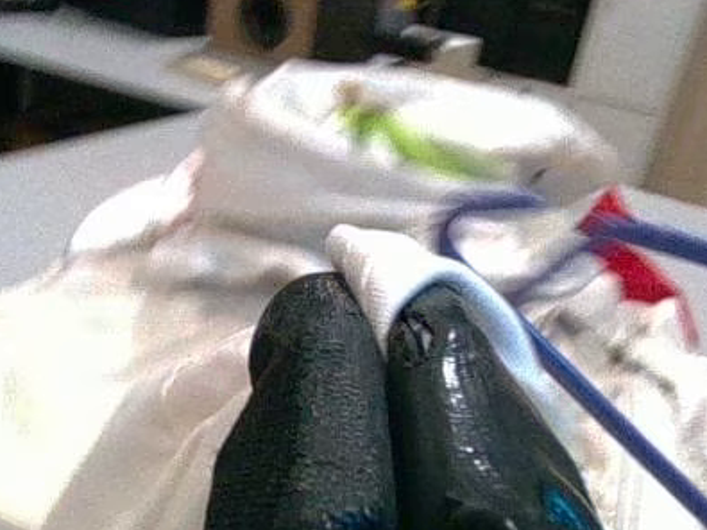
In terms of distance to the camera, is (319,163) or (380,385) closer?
(380,385)

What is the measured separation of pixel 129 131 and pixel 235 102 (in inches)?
18.09

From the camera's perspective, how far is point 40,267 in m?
0.509

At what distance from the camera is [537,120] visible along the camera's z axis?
0.511 metres

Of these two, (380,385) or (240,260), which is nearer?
(380,385)

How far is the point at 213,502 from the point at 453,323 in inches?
1.19

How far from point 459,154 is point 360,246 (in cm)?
39.9

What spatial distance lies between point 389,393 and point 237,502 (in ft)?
0.063

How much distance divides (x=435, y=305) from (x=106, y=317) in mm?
373

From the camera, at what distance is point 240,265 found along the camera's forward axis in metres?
0.413

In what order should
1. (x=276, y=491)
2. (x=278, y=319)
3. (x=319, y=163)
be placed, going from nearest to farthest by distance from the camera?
(x=276, y=491), (x=278, y=319), (x=319, y=163)

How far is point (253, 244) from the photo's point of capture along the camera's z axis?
16.30 inches

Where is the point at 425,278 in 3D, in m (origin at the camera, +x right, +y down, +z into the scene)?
(0.008, 0.002, 0.083)

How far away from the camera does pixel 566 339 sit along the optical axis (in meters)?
0.393

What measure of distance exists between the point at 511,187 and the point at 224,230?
20.2cm

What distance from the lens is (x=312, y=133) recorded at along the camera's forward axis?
0.402m

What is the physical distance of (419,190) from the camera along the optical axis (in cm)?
40.4

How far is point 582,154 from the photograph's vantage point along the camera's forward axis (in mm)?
540

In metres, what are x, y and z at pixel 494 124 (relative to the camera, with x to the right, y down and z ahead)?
(0.095, -0.094, 0.492)

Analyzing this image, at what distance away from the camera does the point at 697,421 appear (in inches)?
18.05

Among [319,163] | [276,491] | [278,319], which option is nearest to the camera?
[276,491]

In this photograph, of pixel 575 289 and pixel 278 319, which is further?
pixel 575 289

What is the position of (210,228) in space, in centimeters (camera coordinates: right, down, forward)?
(-8.7, -2.2, 43.2)
